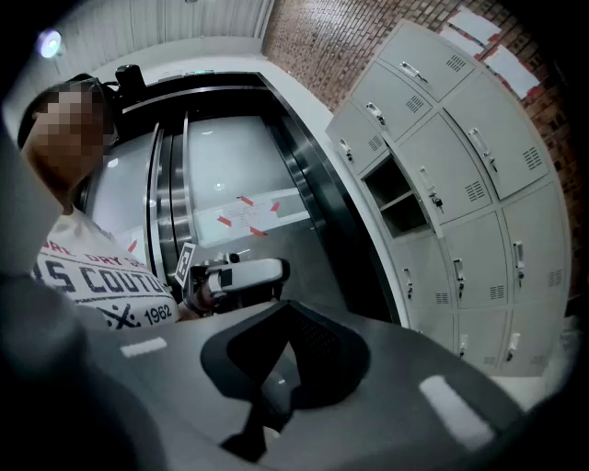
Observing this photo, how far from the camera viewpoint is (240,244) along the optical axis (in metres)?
0.72

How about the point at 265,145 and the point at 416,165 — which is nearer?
the point at 416,165

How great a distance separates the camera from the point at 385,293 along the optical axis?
65.5 centimetres

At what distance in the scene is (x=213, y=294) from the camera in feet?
0.51

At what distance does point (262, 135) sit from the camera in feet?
3.33

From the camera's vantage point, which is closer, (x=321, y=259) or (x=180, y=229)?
(x=180, y=229)

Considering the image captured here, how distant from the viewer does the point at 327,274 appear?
0.83 m

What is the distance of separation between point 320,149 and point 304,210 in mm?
425

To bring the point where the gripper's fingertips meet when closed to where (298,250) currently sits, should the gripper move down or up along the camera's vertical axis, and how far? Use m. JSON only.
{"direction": "down", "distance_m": 0.049}

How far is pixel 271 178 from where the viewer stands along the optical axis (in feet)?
2.98

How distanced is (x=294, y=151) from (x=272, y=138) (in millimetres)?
242

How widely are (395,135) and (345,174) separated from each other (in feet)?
1.26

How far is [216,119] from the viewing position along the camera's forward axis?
0.93 m

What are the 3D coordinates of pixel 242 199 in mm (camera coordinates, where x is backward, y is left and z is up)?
(-797, 314, 208)

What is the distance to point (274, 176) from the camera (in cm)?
92.3

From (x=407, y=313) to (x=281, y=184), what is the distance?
1213mm

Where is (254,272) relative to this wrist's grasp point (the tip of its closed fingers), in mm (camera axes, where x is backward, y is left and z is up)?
(-35, 35, 11)

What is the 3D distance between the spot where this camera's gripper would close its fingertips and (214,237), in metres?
0.71

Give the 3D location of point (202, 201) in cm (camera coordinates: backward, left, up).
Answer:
(-71.0, 53.6, 18.4)

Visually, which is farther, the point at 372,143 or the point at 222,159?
the point at 222,159

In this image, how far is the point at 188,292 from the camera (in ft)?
0.53

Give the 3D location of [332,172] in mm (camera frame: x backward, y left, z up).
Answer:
(-791, -232, 372)

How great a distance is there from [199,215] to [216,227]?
12.7 cm

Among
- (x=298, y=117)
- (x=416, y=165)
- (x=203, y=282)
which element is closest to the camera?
(x=203, y=282)

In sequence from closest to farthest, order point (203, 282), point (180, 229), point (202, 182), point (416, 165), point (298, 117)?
point (203, 282) < point (416, 165) < point (180, 229) < point (202, 182) < point (298, 117)

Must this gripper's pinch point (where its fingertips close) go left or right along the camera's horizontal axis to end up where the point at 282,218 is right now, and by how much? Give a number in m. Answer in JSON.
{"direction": "left", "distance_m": 0.064}

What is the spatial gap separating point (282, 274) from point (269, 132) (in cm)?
131.4
